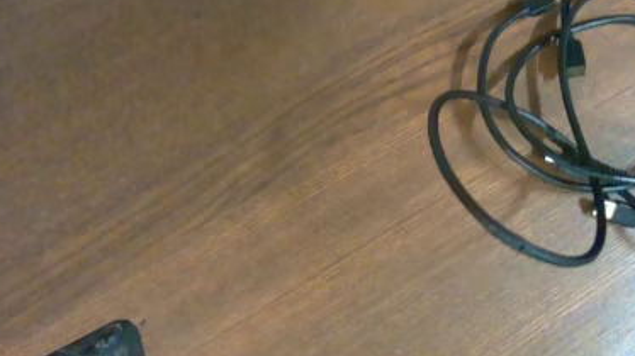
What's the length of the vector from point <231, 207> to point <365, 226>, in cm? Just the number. 8.3
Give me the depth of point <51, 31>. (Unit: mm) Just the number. 372
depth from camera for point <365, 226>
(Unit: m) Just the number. 0.346
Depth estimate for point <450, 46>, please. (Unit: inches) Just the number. 14.3
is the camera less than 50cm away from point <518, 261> yes
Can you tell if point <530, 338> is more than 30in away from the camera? no
